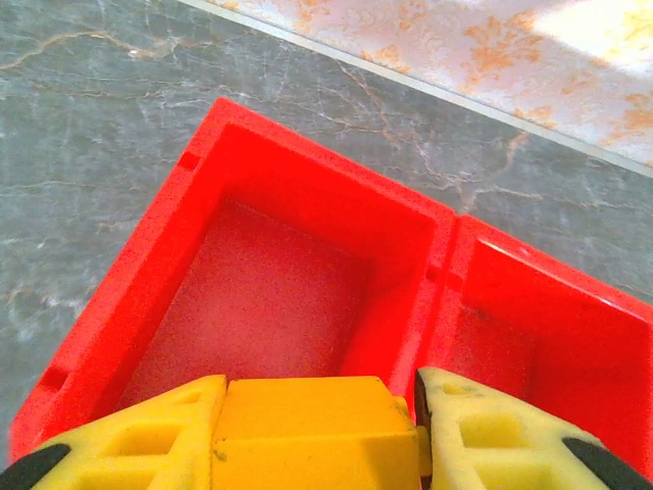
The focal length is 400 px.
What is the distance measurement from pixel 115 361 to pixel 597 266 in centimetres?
32.3

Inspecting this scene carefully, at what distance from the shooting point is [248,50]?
0.282m

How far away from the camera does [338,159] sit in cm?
17.9

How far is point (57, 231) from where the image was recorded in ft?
0.705

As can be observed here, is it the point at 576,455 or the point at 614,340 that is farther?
the point at 614,340

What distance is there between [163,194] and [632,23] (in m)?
0.313

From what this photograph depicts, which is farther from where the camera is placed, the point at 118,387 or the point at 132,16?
the point at 132,16

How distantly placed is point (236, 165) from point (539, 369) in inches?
8.69

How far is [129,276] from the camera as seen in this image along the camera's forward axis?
0.467 feet

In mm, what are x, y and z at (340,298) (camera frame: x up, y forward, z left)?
(-31, 239, -11)

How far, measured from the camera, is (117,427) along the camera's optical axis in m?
0.067

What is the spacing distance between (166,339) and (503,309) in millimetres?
192

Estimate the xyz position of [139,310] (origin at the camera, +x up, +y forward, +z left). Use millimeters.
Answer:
(-27, 165, 75)

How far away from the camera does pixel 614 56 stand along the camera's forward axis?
0.285 metres

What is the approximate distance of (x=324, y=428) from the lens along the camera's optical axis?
70 millimetres

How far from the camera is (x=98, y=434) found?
0.215 feet

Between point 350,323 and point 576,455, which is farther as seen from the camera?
point 350,323

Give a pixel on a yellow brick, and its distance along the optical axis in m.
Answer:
[307,434], 0.068 m
